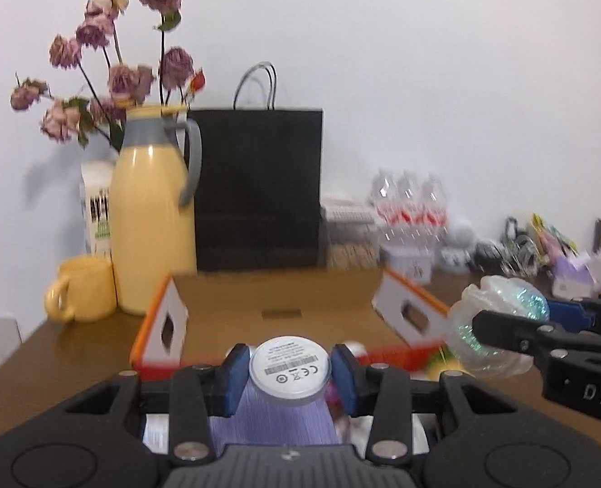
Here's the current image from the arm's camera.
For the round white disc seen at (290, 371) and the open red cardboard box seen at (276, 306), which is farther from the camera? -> the open red cardboard box
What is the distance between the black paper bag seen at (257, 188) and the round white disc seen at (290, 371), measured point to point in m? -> approx. 0.51m
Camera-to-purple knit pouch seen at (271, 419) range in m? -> approx. 0.22m
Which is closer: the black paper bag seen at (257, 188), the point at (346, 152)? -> the black paper bag seen at (257, 188)
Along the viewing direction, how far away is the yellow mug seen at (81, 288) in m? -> approx. 0.42m
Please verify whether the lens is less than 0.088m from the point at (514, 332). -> no
